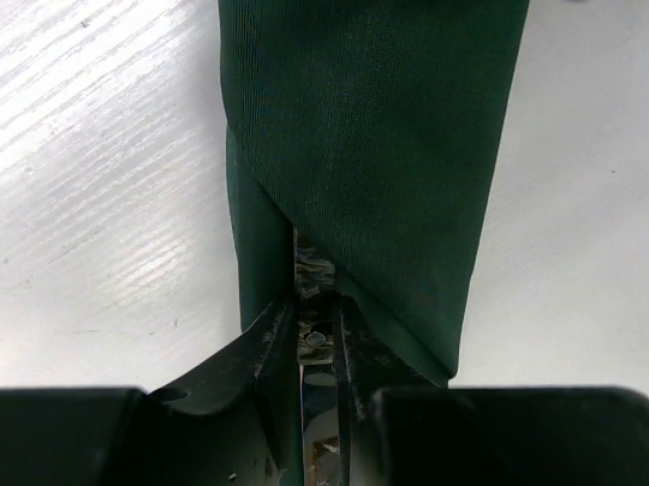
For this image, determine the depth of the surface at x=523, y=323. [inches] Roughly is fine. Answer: 8 in or so.
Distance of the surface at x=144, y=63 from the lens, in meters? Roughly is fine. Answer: It's about 0.13 m away.
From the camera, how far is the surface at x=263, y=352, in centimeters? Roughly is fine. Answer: It's about 9 cm away.
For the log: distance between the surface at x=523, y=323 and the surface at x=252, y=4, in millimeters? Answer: Close to 167 mm.
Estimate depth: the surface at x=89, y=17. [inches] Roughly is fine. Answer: Its depth is about 5 in.
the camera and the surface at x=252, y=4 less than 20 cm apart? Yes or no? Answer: Yes
